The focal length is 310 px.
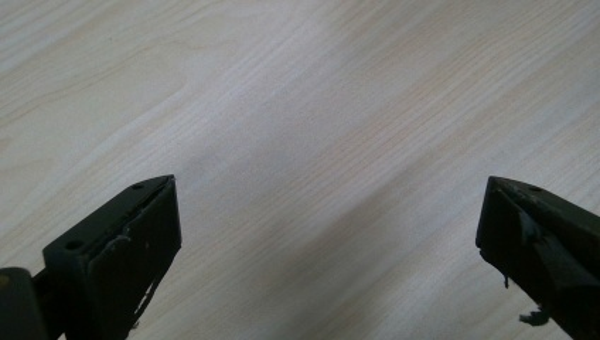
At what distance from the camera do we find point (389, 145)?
145 millimetres

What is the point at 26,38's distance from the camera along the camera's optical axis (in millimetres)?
159

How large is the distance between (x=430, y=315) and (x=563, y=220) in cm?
9.0

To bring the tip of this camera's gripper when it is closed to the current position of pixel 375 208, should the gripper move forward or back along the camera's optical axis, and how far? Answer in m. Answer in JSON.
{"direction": "forward", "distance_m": 0.026}

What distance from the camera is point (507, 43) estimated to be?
15.4cm

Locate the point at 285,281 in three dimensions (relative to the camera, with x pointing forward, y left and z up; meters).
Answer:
(0.135, 0.007, -0.049)

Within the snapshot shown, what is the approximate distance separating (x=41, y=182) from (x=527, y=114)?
0.767 feet

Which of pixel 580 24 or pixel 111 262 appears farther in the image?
pixel 580 24

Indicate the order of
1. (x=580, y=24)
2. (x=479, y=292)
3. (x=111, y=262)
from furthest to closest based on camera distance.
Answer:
(x=580, y=24), (x=479, y=292), (x=111, y=262)

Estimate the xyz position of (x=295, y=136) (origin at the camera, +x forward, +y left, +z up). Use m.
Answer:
(0.146, 0.002, 0.016)

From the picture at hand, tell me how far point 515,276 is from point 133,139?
0.156 metres

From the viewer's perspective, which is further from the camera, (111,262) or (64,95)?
(64,95)

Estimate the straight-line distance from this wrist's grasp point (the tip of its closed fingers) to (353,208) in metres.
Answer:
0.032

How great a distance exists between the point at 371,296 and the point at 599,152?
12.6cm

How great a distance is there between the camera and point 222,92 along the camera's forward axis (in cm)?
15.1

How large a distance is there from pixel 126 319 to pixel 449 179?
0.438ft

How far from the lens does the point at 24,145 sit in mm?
148

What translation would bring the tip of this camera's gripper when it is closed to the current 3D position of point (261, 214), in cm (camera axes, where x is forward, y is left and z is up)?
(2.6, 2.7, -1.3)

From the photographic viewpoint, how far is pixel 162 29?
0.519 ft

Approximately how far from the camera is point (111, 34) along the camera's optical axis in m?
0.158

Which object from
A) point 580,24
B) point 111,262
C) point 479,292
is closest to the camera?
point 111,262

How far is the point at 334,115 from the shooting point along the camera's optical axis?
5.83 inches

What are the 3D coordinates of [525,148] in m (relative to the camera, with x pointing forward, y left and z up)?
(0.143, -0.106, 0.010)

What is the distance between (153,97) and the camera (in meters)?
0.151

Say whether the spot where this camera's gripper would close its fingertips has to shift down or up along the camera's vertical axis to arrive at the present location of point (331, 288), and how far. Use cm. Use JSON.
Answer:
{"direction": "down", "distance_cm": 4.4}

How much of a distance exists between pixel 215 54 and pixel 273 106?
0.135 feet
